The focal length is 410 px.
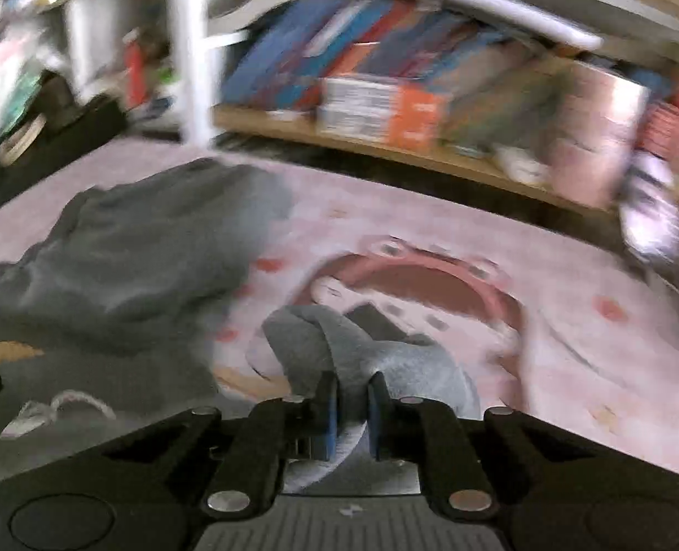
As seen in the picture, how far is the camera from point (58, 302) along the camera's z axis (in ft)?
0.882

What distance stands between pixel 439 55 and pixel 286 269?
0.350 meters

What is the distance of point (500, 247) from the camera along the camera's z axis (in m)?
0.396

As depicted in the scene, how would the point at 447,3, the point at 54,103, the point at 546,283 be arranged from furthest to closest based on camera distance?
the point at 54,103 → the point at 447,3 → the point at 546,283

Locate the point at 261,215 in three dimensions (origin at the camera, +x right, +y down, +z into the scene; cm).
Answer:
(-6.4, -4.9, 33.0)

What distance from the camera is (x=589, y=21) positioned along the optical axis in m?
0.414

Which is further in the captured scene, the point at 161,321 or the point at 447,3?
the point at 447,3

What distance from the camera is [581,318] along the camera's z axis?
1.045 feet

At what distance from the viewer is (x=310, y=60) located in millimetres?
541

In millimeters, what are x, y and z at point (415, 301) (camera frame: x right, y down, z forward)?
(62, 21, 331)

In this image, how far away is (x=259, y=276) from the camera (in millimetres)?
350

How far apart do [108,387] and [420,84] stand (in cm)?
46.0

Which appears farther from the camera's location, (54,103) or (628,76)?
(54,103)

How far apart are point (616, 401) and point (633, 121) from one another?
347mm

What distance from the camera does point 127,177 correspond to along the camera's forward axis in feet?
1.668

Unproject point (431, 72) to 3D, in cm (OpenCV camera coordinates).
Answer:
(11.9, -26.9, 48.6)

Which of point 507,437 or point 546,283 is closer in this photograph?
point 507,437

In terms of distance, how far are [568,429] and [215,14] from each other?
0.710 metres

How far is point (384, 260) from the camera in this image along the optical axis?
14.63 inches

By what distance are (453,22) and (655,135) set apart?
0.995 ft

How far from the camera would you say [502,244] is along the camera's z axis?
401 millimetres

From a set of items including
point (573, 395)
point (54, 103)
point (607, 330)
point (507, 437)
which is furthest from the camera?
point (54, 103)

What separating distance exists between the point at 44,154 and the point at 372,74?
534 millimetres
